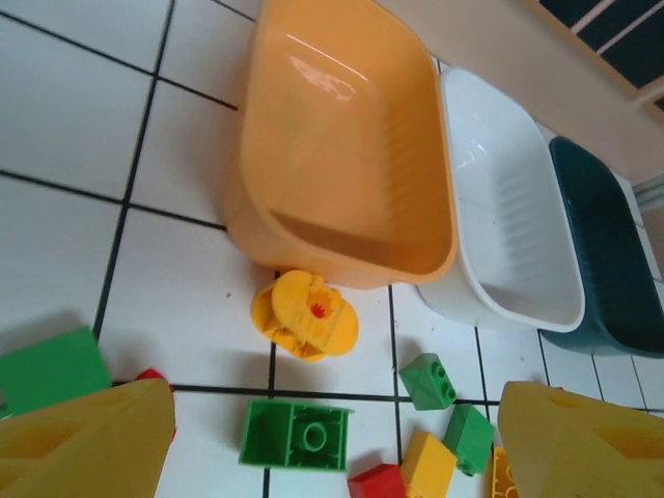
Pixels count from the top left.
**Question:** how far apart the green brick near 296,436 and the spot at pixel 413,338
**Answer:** The distance separating the green brick near 296,436 and the spot at pixel 413,338 is roughly 145 mm.

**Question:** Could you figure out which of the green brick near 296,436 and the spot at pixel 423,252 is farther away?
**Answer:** Given the green brick near 296,436 and the spot at pixel 423,252, the farther one from the lens is the spot at pixel 423,252.

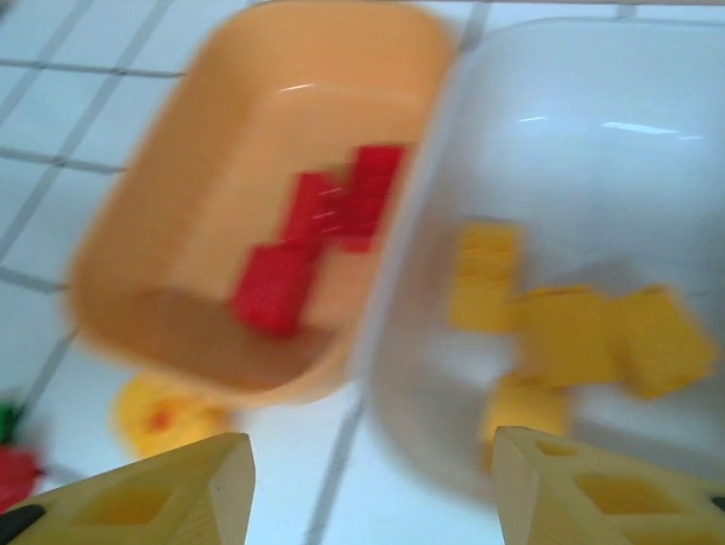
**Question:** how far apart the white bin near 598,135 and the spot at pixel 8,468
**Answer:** The distance separating the white bin near 598,135 and the spot at pixel 8,468 is roughly 379 mm.

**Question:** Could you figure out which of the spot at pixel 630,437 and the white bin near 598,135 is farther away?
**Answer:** Given the spot at pixel 630,437 and the white bin near 598,135, the farther one from the lens is the white bin near 598,135.

